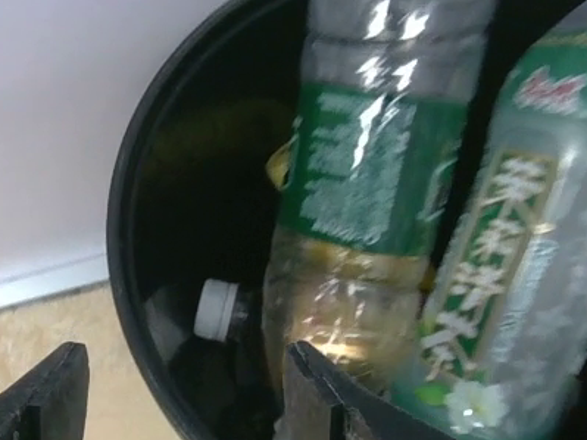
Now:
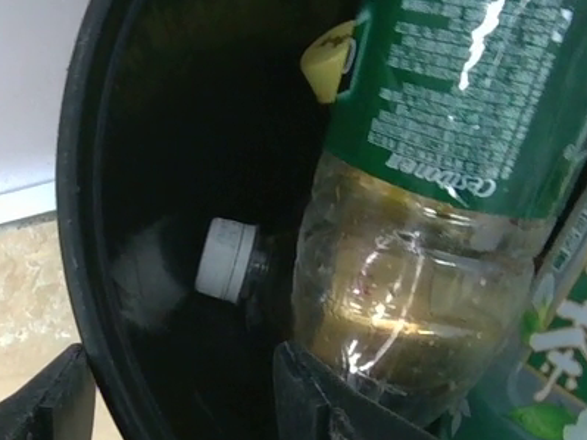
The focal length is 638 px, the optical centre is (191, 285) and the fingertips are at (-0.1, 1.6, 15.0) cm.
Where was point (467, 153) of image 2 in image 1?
[359, 217]
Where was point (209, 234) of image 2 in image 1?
[203, 291]
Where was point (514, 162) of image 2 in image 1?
[388, 221]
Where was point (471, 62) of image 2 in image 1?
[354, 164]
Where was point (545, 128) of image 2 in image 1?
[403, 201]
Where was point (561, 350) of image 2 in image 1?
[440, 345]
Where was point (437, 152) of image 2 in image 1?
[342, 217]
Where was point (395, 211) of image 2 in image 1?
[322, 256]
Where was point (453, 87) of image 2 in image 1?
[346, 179]
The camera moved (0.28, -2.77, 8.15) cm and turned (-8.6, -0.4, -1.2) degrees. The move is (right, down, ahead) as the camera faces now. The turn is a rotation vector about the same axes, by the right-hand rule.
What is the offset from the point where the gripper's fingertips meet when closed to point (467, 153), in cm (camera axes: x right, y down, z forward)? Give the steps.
Match in image 1: (359, 217)
Lens distortion: small
Corrected for the turn = (359, 217) rotated by (8.6, 0.4, 1.2) degrees = (371, 121)
Shift in x = 371 - 467 = -96 px
Pixels from centre = 371 - 191 = 180 px
Depth = (focal length * move right - pixels from centre * move ahead) / shift = (638 * 0.28 - 180 * 8.15) / (-96) = (178.64 - 1467) / (-96) = -1288.36 / (-96) = 13.4 cm
Right of the camera = (x - centre x) * depth / focal length = (467 - 191) * 13.4 / 638 = 5.8 cm
Down from the camera = (y - centre y) * depth / focal length = (153 - 285) * 13.4 / 638 = -2.8 cm
Offset = (right, down, depth) - fingertips = (5.8, -2.8, 13.4) - (-0.1, 1.6, 15.0) = (5.9, -4.4, -1.6) cm
Would the fingertips close on that exact spot? no
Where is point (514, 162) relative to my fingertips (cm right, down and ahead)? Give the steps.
Match in image 1: (388, 221)
Lens distortion: small
Corrected for the turn = (388, 221) rotated by (8.6, 0.4, 1.2) degrees = (401, 126)
Shift in x = 401 - 514 = -113 px
Pixels from centre = 401 - 191 = 210 px
Depth = (focal length * move right - pixels from centre * move ahead) / shift = (638 * 0.28 - 210 * 8.15) / (-113) = (178.64 - 1711.5) / (-113) = -1532.86 / (-113) = 13.6 cm
Right of the camera = (x - centre x) * depth / focal length = (514 - 191) * 13.6 / 638 = 6.9 cm
Down from the camera = (y - centre y) * depth / focal length = (162 - 285) * 13.6 / 638 = -2.6 cm
Offset = (right, down, depth) - fingertips = (6.9, -2.6, 13.6) - (-0.1, 1.6, 15.0) = (7.0, -4.2, -1.4) cm
Would the fingertips close on that exact spot? no
